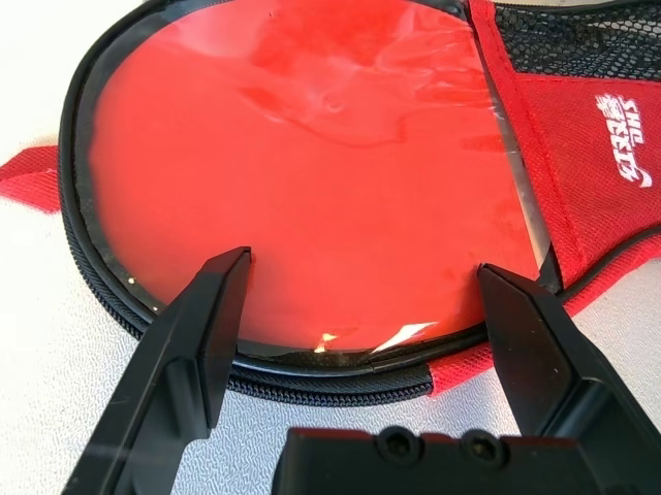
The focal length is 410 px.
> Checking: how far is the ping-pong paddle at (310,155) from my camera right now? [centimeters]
14.5 centimeters
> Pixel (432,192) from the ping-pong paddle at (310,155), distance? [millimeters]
45 millimeters
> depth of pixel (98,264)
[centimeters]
12.4 centimeters
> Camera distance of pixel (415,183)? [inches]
5.6 inches
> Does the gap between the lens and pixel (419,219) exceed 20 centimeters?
no
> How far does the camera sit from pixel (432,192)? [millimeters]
140 millimeters
